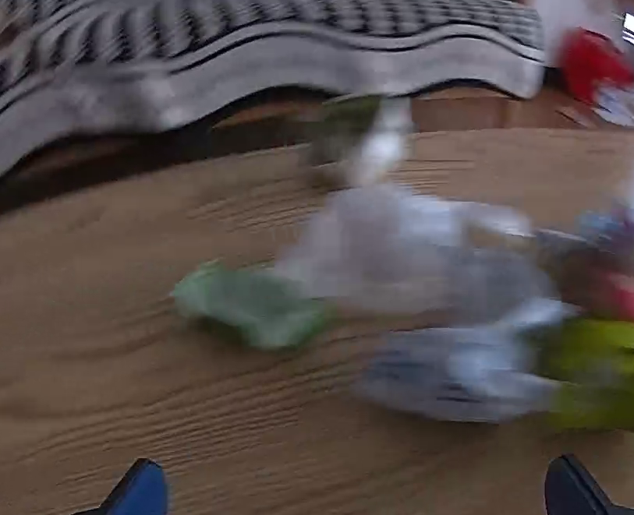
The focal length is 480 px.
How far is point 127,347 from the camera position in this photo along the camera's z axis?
24.3cm

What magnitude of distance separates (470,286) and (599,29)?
249.5cm

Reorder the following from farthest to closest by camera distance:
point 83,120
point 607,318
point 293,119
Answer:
point 293,119 → point 83,120 → point 607,318

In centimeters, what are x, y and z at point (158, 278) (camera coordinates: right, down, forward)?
(-9.8, 1.1, 28.5)

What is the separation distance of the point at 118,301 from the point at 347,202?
14.8 centimetres

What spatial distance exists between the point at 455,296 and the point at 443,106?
0.903 meters

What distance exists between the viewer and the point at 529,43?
0.991m

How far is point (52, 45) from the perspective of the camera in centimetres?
74.7

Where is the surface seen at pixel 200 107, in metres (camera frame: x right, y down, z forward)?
(-0.210, -0.274, 0.821)

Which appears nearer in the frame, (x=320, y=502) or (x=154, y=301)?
(x=320, y=502)

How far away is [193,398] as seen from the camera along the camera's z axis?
8.59 inches

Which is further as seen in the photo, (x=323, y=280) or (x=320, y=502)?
(x=323, y=280)

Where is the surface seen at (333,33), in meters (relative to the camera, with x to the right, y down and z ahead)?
(0.025, -0.432, 0.845)

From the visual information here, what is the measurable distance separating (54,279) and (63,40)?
0.724 m

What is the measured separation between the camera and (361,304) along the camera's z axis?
26.7 cm

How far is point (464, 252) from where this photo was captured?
9.49 inches

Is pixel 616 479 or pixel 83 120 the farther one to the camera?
pixel 83 120

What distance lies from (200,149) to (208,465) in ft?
2.496

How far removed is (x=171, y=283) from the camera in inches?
11.06

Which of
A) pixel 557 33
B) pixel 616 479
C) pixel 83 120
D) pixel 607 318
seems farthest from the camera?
pixel 557 33

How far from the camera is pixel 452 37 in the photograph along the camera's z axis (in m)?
0.922

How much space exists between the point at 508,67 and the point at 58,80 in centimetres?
94.4

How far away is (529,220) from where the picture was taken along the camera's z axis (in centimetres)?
33.8
